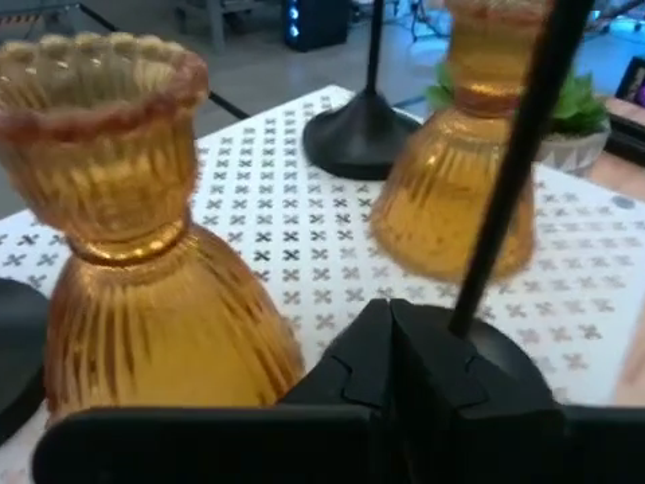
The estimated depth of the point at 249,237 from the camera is 7.2 inches.
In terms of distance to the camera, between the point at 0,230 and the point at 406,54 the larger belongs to the point at 406,54.
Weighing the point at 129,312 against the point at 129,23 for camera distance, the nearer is the point at 129,312.
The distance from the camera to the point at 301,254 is 6.9 inches.
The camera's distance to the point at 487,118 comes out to 5.8 inches.
